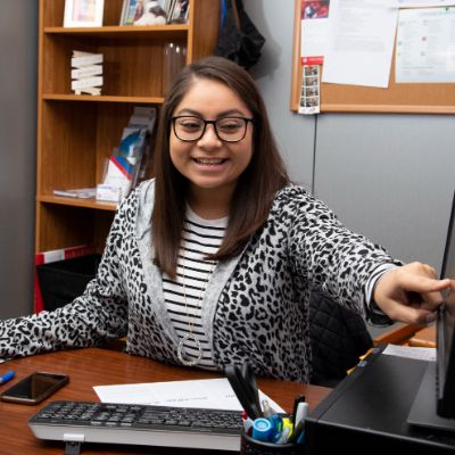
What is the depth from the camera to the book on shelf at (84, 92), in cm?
306.2
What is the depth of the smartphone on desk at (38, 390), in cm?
126.6
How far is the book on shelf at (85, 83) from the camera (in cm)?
305.9
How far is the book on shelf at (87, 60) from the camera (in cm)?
306.1
